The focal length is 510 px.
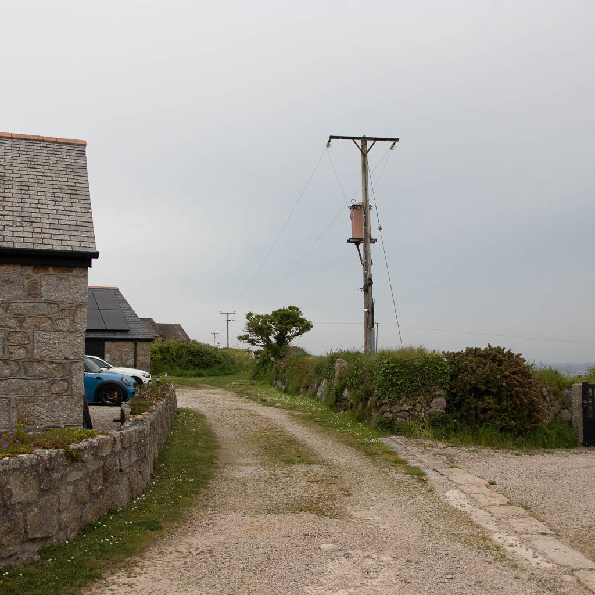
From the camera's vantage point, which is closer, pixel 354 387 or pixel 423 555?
pixel 423 555

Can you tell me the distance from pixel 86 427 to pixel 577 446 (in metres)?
10.0

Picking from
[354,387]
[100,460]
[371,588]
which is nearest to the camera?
[371,588]

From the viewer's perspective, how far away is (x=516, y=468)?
8.52 m

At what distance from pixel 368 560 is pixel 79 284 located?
18.5 ft

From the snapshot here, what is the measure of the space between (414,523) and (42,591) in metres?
3.71

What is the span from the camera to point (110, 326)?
22.3m

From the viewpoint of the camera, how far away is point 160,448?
28.6ft

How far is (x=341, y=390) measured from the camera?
50.5 ft

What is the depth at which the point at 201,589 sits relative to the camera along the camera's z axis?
4.07m

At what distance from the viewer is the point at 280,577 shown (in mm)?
4301

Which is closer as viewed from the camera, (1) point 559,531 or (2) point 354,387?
(1) point 559,531

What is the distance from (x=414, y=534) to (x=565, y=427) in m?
7.74

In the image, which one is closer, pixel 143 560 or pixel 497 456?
pixel 143 560

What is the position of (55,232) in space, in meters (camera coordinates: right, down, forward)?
(-3.77, -1.01, 7.96)

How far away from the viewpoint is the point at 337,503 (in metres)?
6.41

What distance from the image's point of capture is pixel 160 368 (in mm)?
31953

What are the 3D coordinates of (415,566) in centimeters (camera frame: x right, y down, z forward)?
(105, 240, 455)

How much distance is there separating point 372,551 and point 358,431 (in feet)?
22.5

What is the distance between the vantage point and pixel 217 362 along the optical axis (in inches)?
1366

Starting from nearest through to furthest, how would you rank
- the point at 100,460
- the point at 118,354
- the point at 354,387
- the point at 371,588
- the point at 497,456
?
the point at 371,588 < the point at 100,460 < the point at 497,456 < the point at 354,387 < the point at 118,354

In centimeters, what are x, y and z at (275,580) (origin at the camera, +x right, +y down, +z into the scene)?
(-19, 235, 425)

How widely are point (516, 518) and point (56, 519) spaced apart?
191 inches
